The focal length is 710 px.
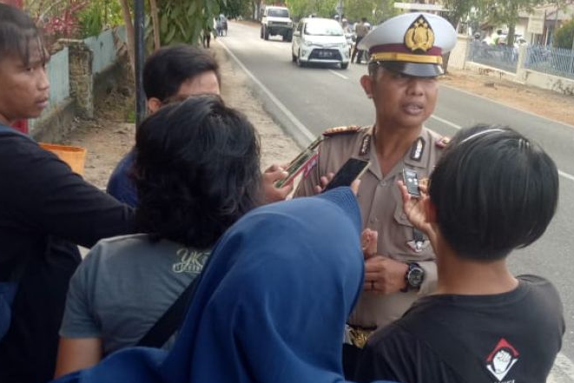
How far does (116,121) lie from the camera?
1023 centimetres

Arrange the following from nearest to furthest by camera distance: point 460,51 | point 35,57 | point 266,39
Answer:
point 35,57, point 460,51, point 266,39

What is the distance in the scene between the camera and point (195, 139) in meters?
1.24

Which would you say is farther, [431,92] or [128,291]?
[431,92]

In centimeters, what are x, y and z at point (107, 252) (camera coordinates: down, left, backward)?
(11, 33, -128)

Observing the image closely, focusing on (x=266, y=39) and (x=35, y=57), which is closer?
(x=35, y=57)

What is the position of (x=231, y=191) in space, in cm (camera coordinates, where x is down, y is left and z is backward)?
(0, 10, -125)

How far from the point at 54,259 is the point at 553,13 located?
3785 cm

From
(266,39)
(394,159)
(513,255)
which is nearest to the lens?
(394,159)

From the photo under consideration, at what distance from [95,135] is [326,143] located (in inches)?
279

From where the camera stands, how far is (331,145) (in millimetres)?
2478

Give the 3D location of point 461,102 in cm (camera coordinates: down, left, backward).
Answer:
(-202, -397, -1623)

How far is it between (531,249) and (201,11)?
13.0 ft

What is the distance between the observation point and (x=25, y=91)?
5.92 feet

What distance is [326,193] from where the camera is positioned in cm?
113

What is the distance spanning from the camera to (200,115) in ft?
4.13

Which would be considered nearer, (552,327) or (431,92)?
(552,327)

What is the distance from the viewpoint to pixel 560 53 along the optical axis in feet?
65.4

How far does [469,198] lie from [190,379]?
0.70 metres

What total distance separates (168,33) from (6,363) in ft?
21.9

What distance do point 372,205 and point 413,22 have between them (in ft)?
2.11

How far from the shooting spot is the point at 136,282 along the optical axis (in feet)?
4.09

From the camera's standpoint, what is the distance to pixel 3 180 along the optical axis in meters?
1.57
